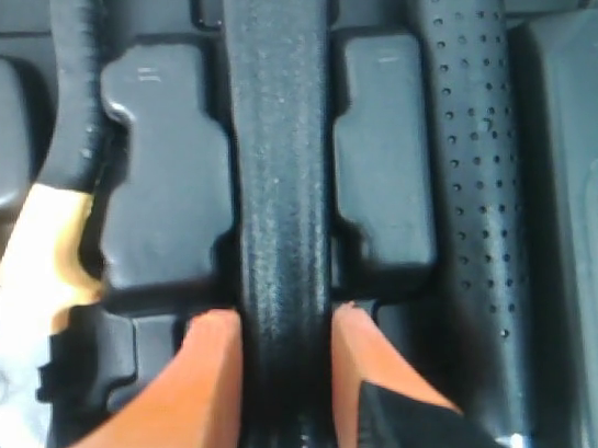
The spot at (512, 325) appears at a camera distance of 0.119 meters.
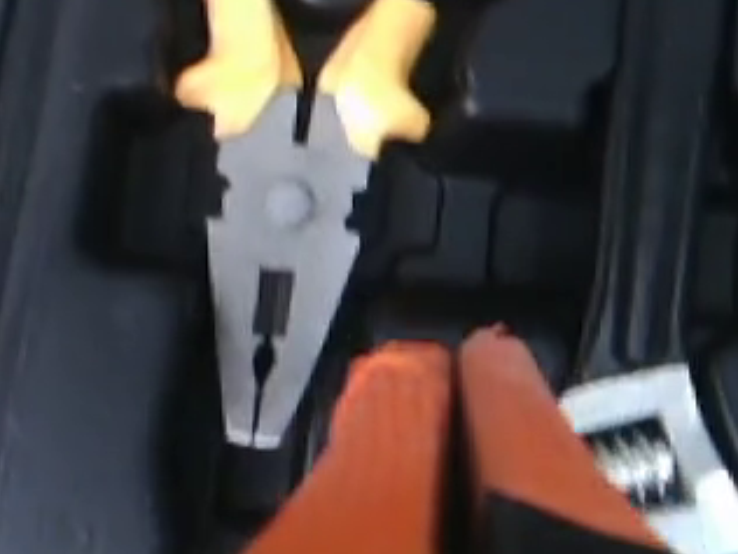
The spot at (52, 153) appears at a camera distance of 0.186 meters.
